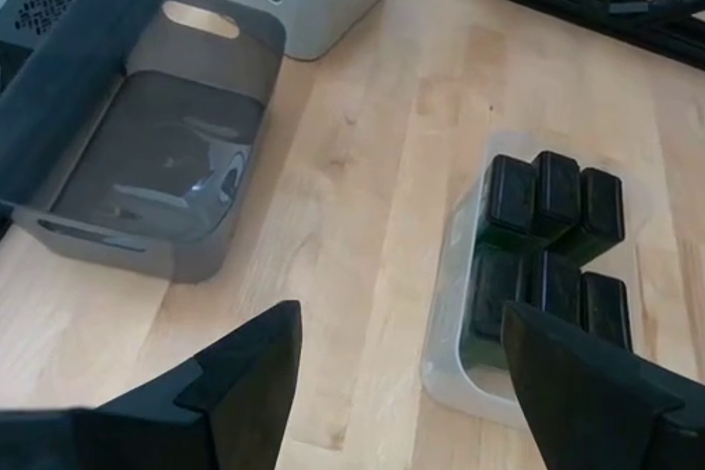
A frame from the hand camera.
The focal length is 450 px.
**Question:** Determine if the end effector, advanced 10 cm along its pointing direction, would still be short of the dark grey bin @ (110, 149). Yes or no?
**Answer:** Yes.

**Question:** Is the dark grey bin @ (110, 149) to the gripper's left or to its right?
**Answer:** Left.

